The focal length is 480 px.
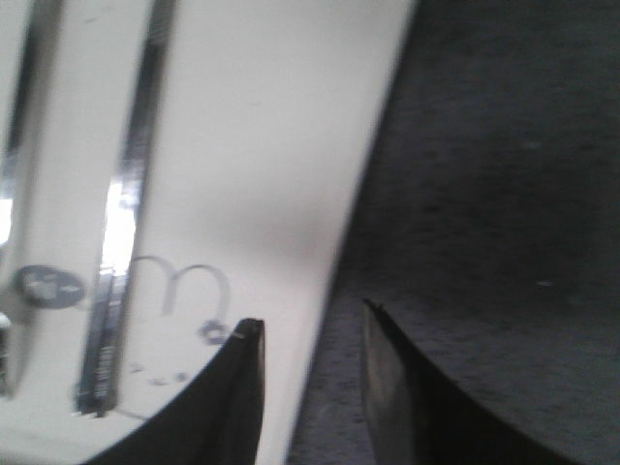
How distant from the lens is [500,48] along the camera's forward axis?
0.172 meters

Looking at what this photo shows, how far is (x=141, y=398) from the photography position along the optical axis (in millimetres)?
204

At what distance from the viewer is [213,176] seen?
185 mm

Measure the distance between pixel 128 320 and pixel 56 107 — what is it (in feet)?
0.290

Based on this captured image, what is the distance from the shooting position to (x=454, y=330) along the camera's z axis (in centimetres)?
19.2

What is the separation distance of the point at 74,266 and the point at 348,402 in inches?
4.94

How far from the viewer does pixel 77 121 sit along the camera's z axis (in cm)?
18.5

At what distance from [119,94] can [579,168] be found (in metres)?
0.174

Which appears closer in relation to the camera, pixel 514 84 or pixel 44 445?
pixel 514 84

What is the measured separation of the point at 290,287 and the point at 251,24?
0.100 m

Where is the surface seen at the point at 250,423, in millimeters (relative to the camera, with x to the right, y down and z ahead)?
(-11, 39, 91)

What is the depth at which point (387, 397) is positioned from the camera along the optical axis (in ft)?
0.291

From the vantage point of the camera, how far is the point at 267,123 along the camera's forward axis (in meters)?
0.180

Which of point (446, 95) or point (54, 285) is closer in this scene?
point (446, 95)

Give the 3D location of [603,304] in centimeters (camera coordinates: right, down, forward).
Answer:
(11.5, 3.2, 18.6)

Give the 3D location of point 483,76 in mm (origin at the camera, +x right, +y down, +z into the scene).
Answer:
(64, -53, 174)

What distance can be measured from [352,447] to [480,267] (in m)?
0.093

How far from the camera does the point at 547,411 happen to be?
195 mm

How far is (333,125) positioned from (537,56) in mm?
76

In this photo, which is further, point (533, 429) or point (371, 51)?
point (533, 429)

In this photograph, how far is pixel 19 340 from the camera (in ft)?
0.663
